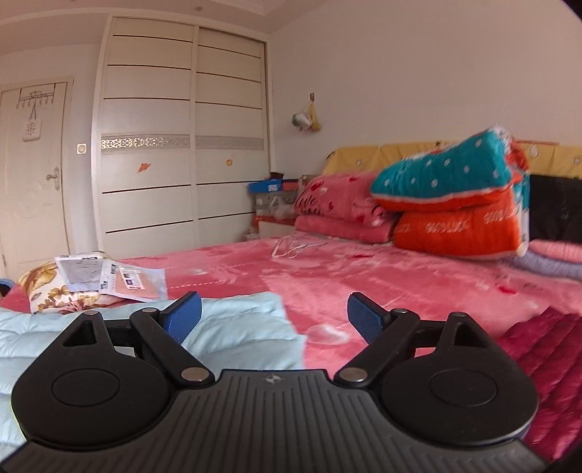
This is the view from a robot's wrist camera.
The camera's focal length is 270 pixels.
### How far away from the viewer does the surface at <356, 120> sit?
That's 169.1 centimeters.

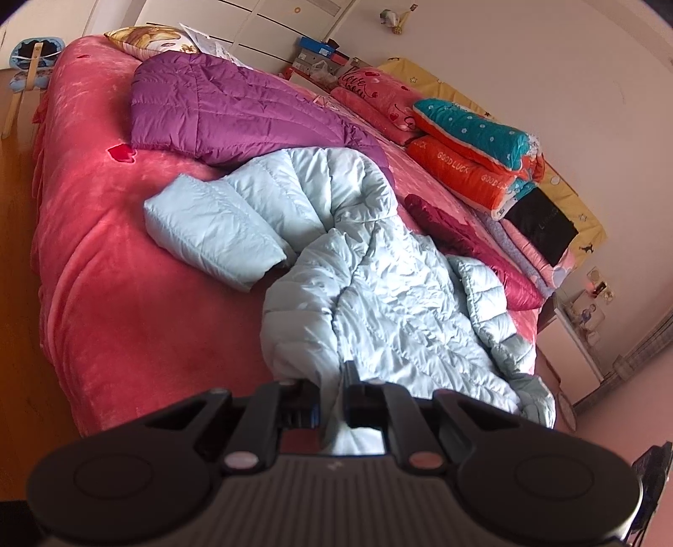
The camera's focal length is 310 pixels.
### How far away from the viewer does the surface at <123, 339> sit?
That's 18.2 centimeters.

